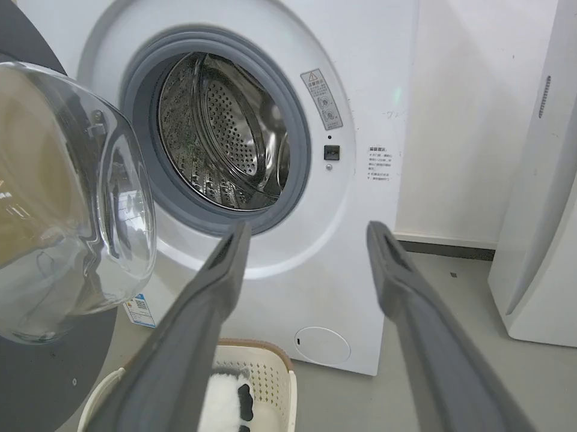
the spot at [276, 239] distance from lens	0.519 m
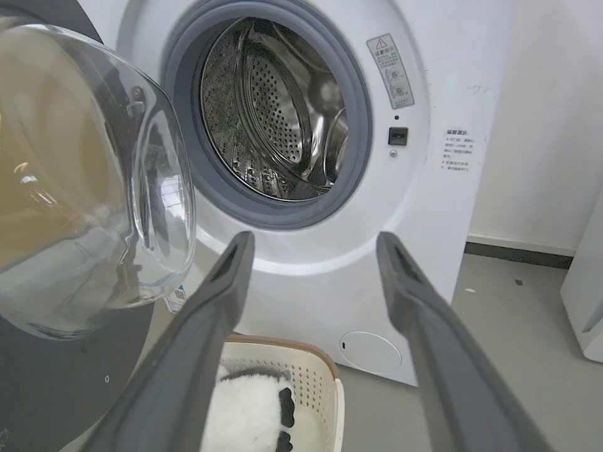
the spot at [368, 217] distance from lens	0.441 m
